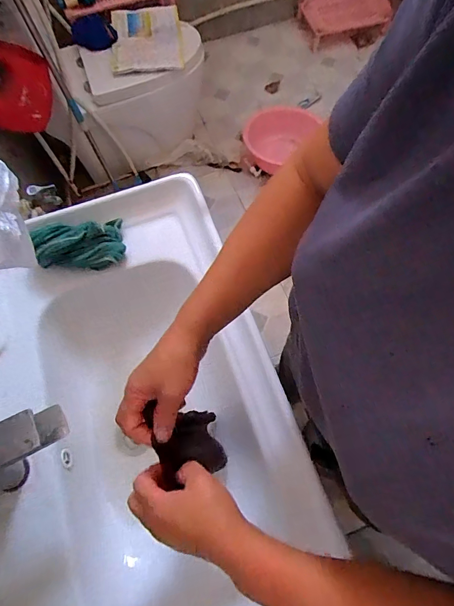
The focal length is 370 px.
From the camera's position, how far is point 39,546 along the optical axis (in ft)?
1.67

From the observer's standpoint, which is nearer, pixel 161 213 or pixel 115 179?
pixel 161 213

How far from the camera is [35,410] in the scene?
60.9 centimetres

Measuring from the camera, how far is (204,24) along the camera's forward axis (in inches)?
79.00

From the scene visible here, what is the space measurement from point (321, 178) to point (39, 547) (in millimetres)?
598

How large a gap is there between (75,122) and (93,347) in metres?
1.00

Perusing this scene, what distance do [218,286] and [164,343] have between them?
8.2cm

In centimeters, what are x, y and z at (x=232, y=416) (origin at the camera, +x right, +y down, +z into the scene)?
(0.9, 20.4, 66.1)

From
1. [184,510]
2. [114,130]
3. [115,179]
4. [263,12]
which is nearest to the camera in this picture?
[184,510]

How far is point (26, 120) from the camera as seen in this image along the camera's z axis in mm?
1178

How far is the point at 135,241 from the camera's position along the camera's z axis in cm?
68.9

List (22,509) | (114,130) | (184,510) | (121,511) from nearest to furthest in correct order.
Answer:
(184,510)
(22,509)
(121,511)
(114,130)

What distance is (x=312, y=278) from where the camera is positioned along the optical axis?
28.7 cm

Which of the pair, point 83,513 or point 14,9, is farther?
point 14,9

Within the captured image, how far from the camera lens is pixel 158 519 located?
14.41 inches

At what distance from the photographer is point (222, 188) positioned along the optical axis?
5.579ft

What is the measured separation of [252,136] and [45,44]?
0.85 m

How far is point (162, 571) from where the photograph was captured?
0.53 metres

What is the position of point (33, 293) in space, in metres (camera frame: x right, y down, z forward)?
(-0.331, -0.016, 0.627)

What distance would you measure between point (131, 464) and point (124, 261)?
0.35m

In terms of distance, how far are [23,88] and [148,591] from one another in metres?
1.30

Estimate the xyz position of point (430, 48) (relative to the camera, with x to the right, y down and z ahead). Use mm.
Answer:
(97, -122, 177)

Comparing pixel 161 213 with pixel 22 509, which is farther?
pixel 161 213
